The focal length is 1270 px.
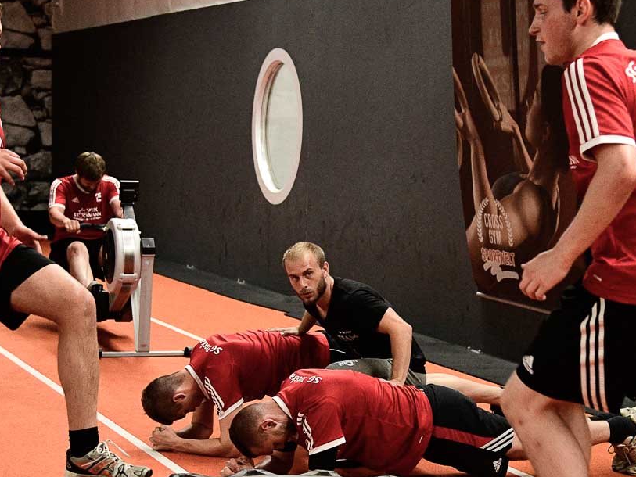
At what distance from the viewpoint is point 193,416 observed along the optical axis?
5.56 meters

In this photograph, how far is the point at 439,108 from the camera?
27.8ft

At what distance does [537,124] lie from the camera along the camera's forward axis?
7.01 m

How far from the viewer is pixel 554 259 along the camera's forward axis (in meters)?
2.68

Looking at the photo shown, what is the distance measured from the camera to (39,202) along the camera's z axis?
1705cm

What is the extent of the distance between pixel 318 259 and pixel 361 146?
417 centimetres

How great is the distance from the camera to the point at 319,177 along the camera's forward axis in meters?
10.3

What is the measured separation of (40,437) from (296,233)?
5281mm

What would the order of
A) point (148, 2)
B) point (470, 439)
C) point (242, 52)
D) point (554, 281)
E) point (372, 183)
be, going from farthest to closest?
point (148, 2) → point (242, 52) → point (372, 183) → point (470, 439) → point (554, 281)

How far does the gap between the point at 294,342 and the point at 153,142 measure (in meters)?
8.56

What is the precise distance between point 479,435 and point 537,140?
2.65m

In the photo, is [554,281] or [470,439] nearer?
[554,281]

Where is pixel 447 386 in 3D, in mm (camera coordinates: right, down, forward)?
(519, 596, 5084)

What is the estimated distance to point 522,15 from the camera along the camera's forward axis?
7.03m

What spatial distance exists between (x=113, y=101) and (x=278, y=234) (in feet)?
15.5

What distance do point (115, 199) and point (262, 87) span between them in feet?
10.3

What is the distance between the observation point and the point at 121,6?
47.8 feet

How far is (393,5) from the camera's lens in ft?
29.7

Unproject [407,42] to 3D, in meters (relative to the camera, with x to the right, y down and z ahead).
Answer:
(0.63, -1.37, 8.87)

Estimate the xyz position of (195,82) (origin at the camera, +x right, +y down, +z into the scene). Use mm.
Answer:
(-1222, -1561, 12707)

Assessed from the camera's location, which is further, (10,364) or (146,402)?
(10,364)

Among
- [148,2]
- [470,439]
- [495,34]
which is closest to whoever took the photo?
[470,439]

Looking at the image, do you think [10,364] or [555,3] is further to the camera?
[10,364]
